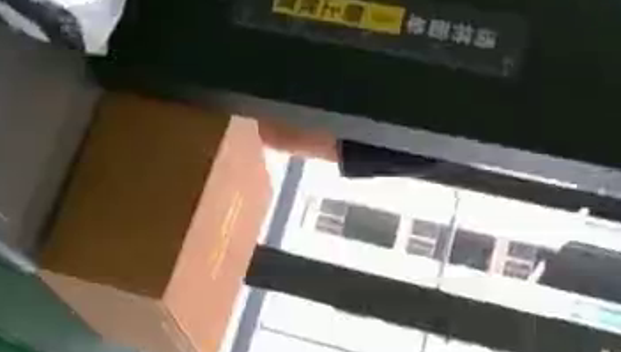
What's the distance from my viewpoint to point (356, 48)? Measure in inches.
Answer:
I'd estimate 21.3 inches.
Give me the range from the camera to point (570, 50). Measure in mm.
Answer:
About 519 millimetres from the camera.
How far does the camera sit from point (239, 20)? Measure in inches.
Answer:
That's 22.2 inches.
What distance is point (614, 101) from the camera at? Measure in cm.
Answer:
I'd say 50.1 centimetres.
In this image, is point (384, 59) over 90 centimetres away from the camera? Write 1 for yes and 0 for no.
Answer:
0
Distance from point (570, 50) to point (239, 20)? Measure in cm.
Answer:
My estimate is 22.9 centimetres.
